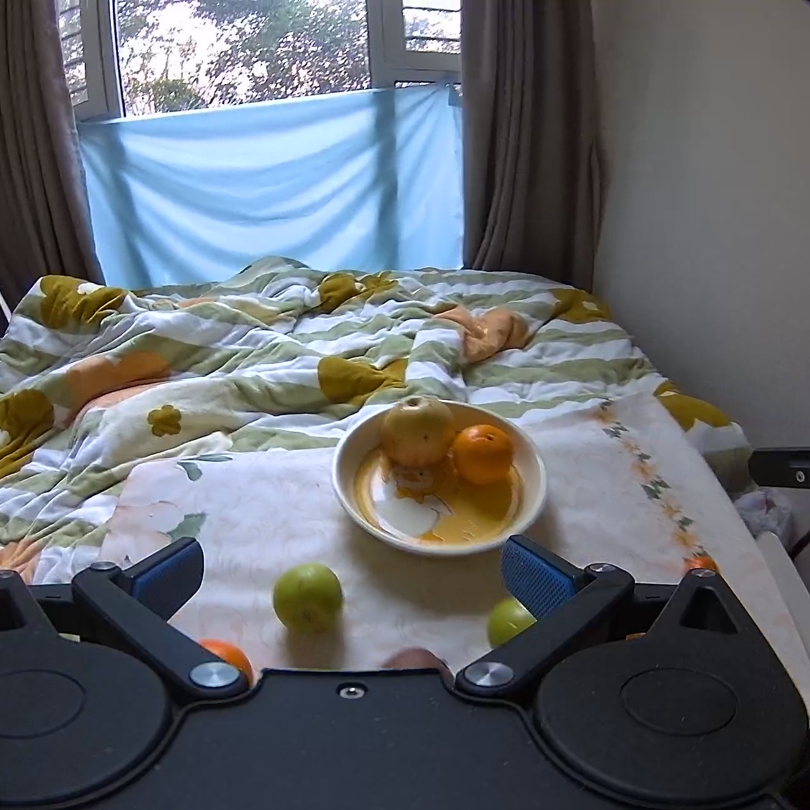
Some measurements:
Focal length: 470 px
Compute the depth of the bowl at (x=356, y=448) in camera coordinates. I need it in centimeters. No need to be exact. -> About 45 cm.
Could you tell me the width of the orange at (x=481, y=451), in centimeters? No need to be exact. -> I'd estimate 5 cm.
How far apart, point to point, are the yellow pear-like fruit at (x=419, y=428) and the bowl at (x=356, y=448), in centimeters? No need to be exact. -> The distance is about 7 cm.
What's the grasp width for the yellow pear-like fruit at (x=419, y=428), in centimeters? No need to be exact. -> Somewhere near 7 cm.
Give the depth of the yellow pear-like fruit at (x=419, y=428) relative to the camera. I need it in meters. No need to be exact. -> Estimated at 0.42 m.
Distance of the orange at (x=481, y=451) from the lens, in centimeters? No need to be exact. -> Roughly 40 cm from the viewpoint.
